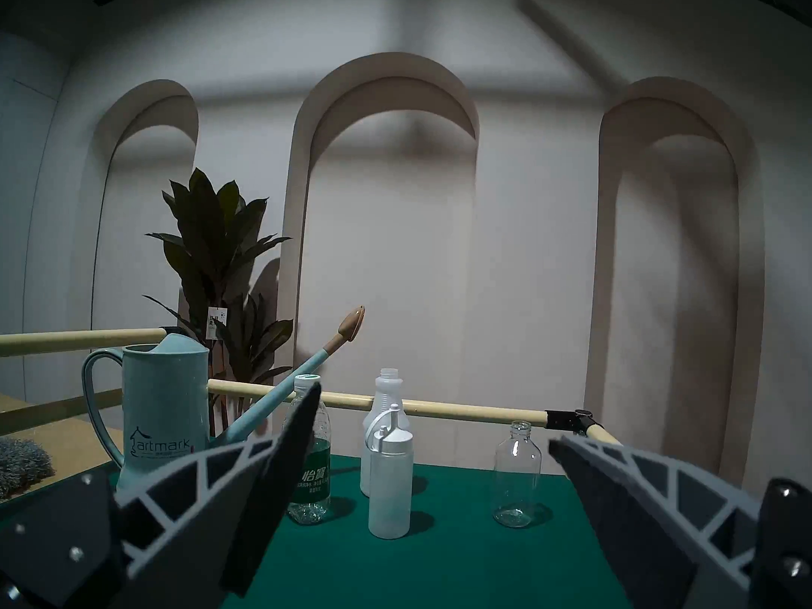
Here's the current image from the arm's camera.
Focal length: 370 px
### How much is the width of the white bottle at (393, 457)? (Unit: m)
0.050 metres

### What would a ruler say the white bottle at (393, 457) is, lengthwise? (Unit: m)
0.155 metres

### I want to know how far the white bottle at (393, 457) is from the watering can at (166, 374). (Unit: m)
0.298 metres

